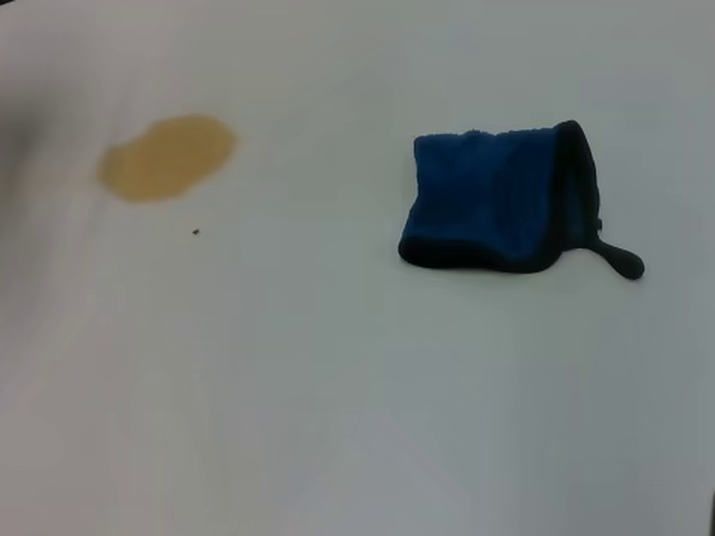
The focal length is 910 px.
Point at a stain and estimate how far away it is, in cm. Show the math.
Position in the image: (178, 151)
Opposite edges: (110, 191), (227, 126)
Size in pixels = sqrt((227 - 110)^2 + (191 - 126)^2) = 134 px
Actual size ≈ 8.9 cm
Distance = focal length * actual size / size in pixels = 910 * 8.9 / 134 = 60.4 cm
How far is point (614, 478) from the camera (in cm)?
48.9
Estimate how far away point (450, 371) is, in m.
0.526
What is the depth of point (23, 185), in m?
0.609
